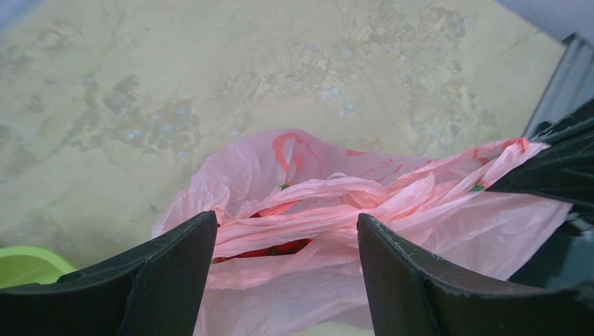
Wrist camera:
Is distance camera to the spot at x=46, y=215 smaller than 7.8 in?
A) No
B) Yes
A
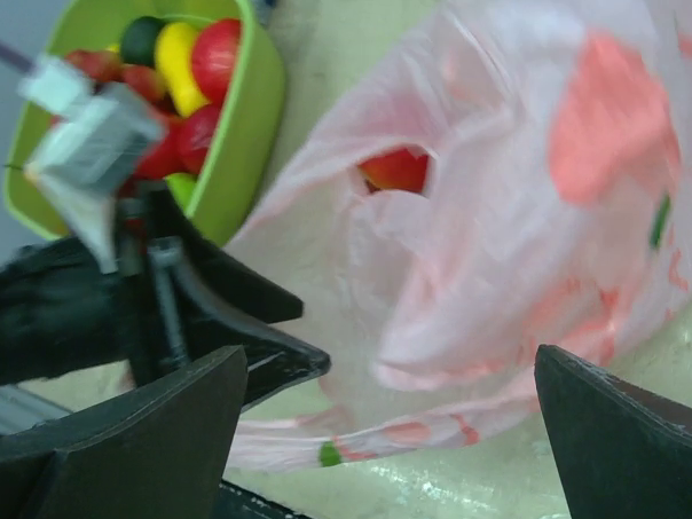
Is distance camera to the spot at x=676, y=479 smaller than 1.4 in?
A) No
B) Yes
A
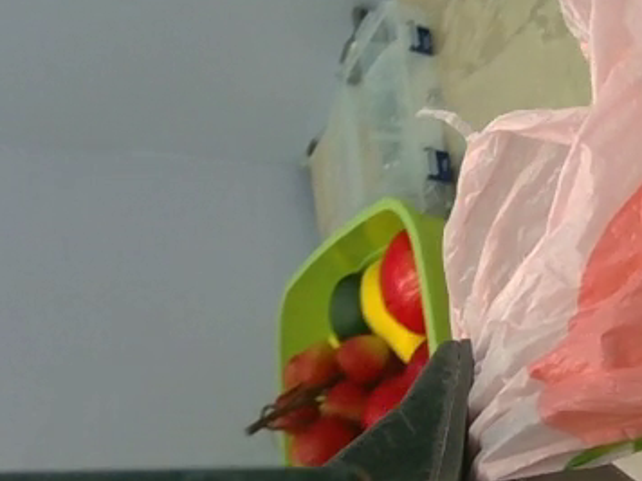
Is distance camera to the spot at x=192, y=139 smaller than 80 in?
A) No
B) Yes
B
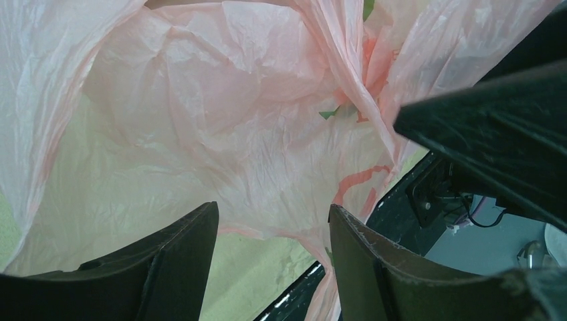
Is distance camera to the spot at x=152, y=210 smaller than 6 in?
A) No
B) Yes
A
